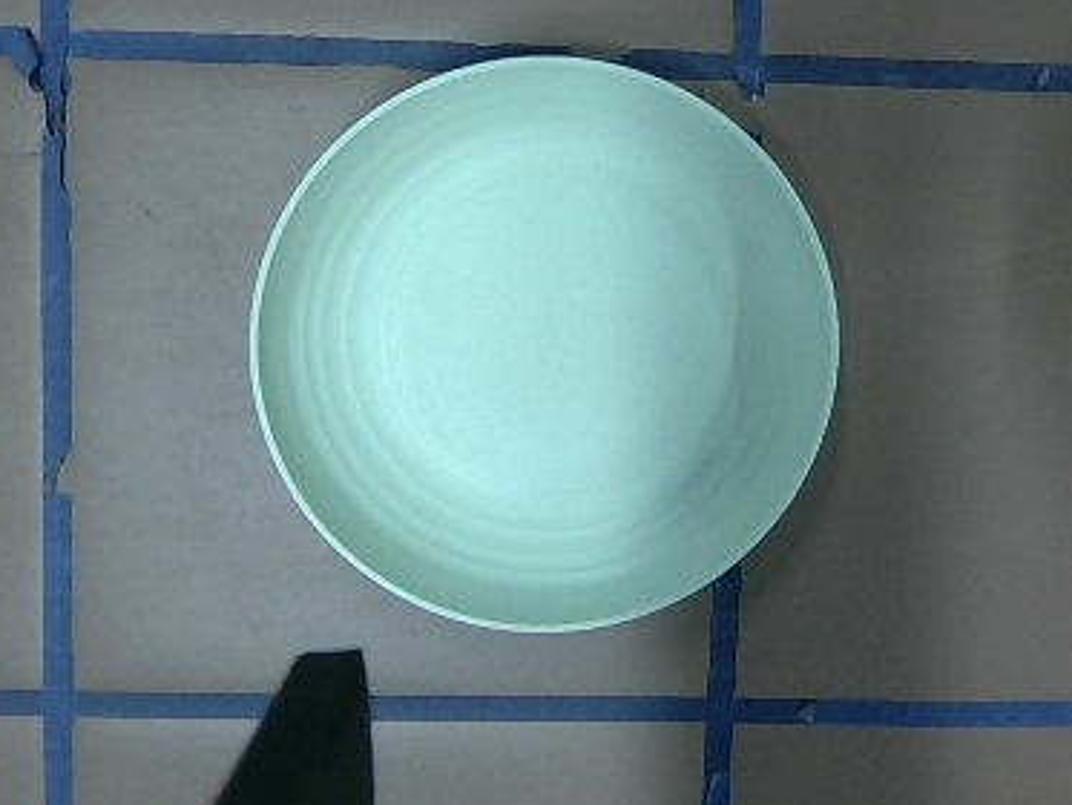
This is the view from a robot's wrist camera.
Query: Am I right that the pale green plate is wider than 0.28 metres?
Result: No
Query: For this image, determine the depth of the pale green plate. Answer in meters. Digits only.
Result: 0.481
